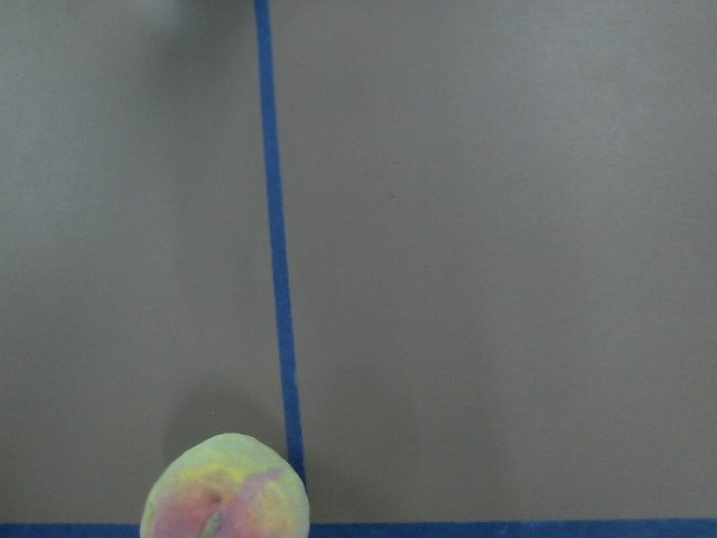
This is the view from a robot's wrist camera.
Q1. Camera-to-surface at (x=548, y=66) range? Answer in cm.
A1. 29.9 cm

Q2. What is the depth value of the surface at (x=354, y=99)? Answer in cm.
A2. 32.4 cm

Q3. Tell me the distance between the camera and the surface at (x=118, y=133). Answer in cm.
A3. 36.3 cm

Q4. Camera distance of the surface at (x=664, y=257)? Answer in cm.
A4. 26.9 cm

Q5. How far is the surface at (x=272, y=111) from where the picture was taken? Answer in cm.
A5. 33.6 cm

Q6. Between the surface at (x=272, y=111) and the surface at (x=50, y=275), what's the distance? Answer in cm.
A6. 19.2 cm

